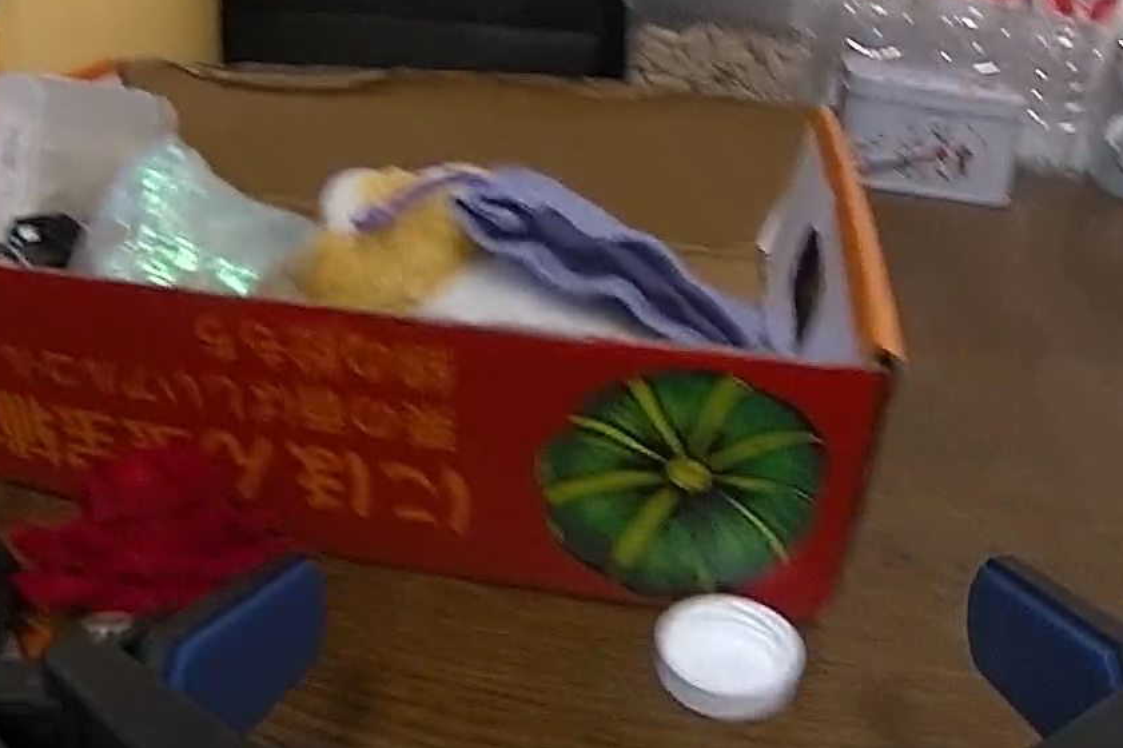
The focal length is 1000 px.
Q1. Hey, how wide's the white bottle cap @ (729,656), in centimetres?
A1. 3.3

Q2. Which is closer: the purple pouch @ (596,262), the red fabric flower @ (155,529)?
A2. red fabric flower

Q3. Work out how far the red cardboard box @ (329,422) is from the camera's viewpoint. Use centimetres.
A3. 20.9

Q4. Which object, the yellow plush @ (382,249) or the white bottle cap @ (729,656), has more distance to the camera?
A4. yellow plush

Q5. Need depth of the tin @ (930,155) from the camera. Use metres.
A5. 0.536

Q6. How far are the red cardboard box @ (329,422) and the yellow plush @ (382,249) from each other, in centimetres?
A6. 4.9

